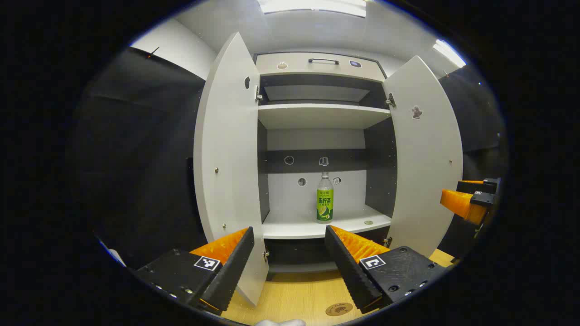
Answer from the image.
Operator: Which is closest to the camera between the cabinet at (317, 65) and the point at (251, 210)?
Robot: Should be the point at (251, 210).
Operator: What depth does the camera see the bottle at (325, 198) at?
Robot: 47.3 cm.
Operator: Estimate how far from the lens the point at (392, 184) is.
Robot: That's 43.4 cm.
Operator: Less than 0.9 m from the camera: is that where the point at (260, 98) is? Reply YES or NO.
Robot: YES
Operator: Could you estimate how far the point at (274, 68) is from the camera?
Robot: The camera is 38.6 cm from the point at (274, 68).
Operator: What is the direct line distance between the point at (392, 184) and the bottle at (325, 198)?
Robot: I'd say 25.5 cm.
